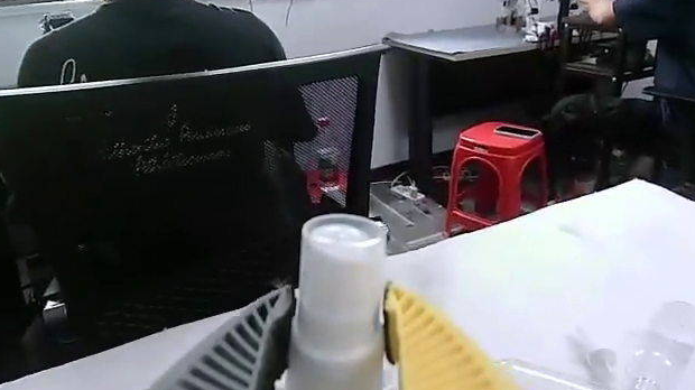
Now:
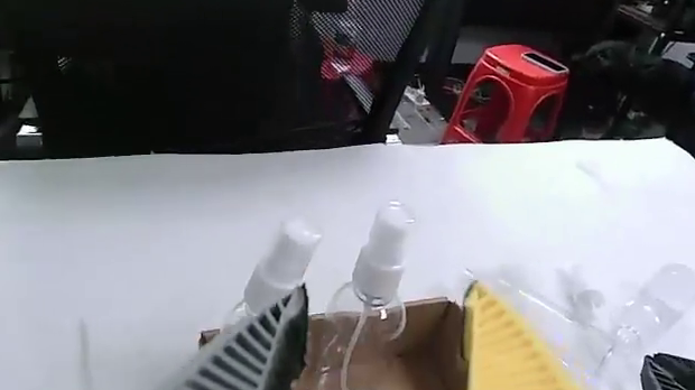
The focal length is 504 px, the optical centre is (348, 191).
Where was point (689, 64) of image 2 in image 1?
[649, 97]
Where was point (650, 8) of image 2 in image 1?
[594, 59]
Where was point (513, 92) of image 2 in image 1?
[497, 166]
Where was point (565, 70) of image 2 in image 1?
[538, 133]
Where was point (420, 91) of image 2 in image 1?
[412, 186]
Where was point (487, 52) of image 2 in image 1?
[461, 136]
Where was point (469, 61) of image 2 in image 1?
[449, 147]
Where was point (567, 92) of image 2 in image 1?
[547, 152]
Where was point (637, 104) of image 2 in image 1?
[616, 144]
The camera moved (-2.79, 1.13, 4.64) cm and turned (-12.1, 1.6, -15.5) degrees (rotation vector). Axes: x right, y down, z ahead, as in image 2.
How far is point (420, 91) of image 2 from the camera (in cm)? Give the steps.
Same point in image 1: (412, 186)
Lens distortion: small
Without the rotation = (412, 186) rotated by (12.1, -1.6, 15.5) degrees = (413, 95)
Shift in x = 413 − 420 = -7 px, too small to triangulate
Estimated depth ≈ 227.1 cm
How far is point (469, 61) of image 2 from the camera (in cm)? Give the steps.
Same point in image 1: (449, 147)
Lens distortion: small
Without the rotation = (449, 147) rotated by (12.1, -1.6, 15.5) degrees = (461, 66)
Shift in x = 461 − 469 = -8 px, too small to triangulate
Estimated depth ≈ 224.3 cm
